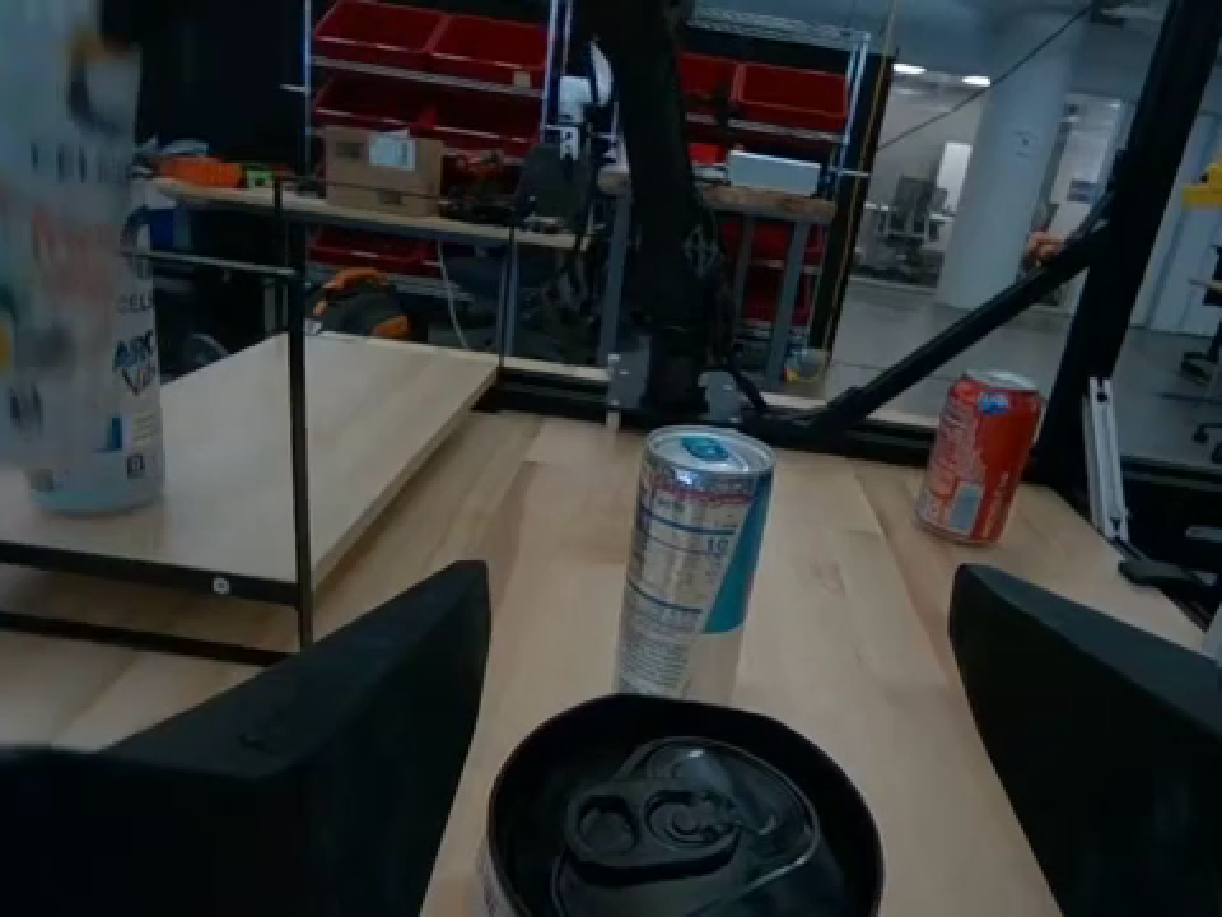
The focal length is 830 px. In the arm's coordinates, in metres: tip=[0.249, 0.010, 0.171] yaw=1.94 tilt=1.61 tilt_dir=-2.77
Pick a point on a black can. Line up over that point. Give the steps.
Black can: at (670, 811)
Going straight down, the gripper lands at: (707, 794)
Offset right in the picture ≈ -0.005 m
Offset up in the picture ≈ -0.002 m
Picture right, in the arm's axes = (cos(yaw), sin(yaw)) = (cos(1.94), sin(1.94)) = (-0.361, 0.933)
Picture up, in the arm's axes = (-sin(yaw), cos(yaw)) = (-0.933, -0.361)
Move = offset right × picture right + offset up × picture up = -0.005 × (-0.361, 0.933) + (-0.002) × (-0.933, -0.361) = (0.004, -0.004) m
Goal = tip + move = (0.249, 0.010) + (0.004, -0.004) = (0.253, 0.006) m
Distance to move = √(0.004² + (-0.004)²) = 0.006 m
Lined up to begin with (within 0.02 m)? 0.006 < 0.02, so yes
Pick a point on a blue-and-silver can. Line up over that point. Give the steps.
Blue-and-silver can: at (709, 467)
Going straight down, the gripper lands at: (707, 794)
Offset right in the picture ≈ 0.010 m
Offset up in the picture ≈ 0.193 m
Picture right, in the arm's axes = (cos(yaw), sin(yaw)) = (cos(1.94), sin(1.94)) = (-0.361, 0.933)
Picture up, in the arm's axes = (-sin(yaw), cos(yaw)) = (-0.933, -0.361)
Move = offset right × picture right + offset up × picture up = 0.010 × (-0.361, 0.933) + 0.193 × (-0.933, -0.361) = (-0.184, -0.060) m
Goal = tip + move = (0.249, 0.010) + (-0.184, -0.060) = (0.065, -0.050) m
Distance to move = √((-0.184)² + (-0.060)²) = 0.194 m
Lined up to begin with (within 0.02 m)? 0.194 ≥ 0.02, so no
